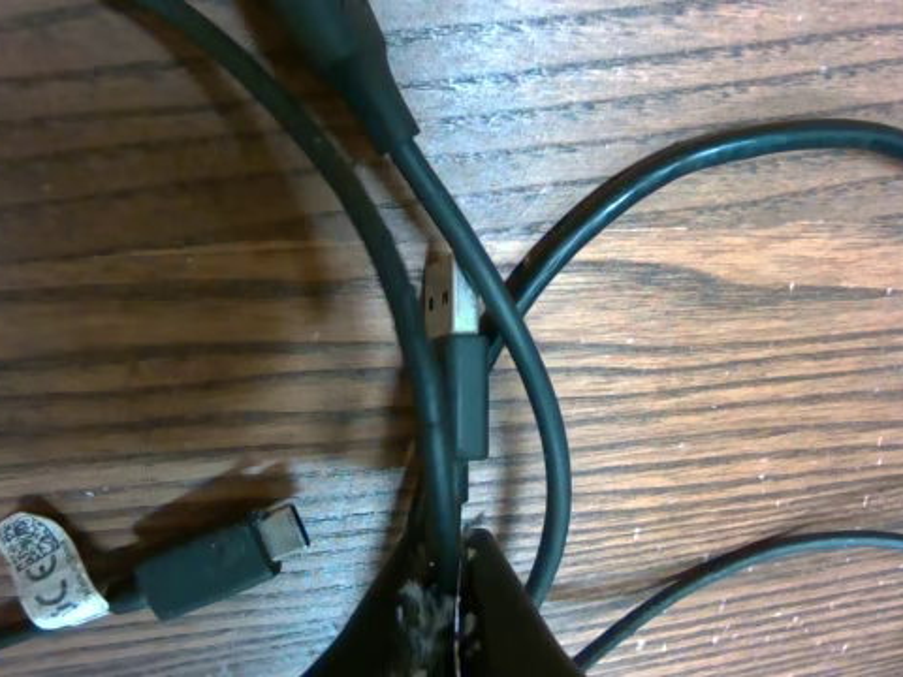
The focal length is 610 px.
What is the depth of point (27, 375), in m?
0.09
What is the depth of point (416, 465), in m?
0.11
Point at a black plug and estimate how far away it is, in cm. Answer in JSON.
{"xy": [332, 36], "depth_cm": 7.9}
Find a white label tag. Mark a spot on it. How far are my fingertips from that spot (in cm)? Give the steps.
Where the fingertips would meet: pixel (450, 556), depth ≈ 9.5 cm
White label tag: pixel (64, 602), depth ≈ 9.5 cm
Ahead = object depth - fingertip depth = 9.5 - 9.5 = 0.0 cm
Right of the fingertips ≈ -6.1 cm
Down from the fingertips ≈ 0.8 cm
Distance = √(ahead² + right² + down²) = √(0.0² + (-6.1)² + 0.8²) = 6.2 cm
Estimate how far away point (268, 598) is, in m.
0.11
